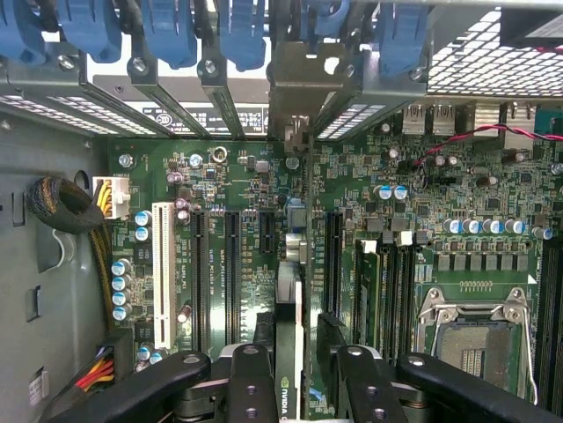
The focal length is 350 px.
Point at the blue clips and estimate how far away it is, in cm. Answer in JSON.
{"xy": [243, 36], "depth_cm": 8.7}
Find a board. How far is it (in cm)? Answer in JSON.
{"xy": [221, 176], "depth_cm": 21.0}
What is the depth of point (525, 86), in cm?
16.0
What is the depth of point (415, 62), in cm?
9.5
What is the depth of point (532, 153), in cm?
21.8
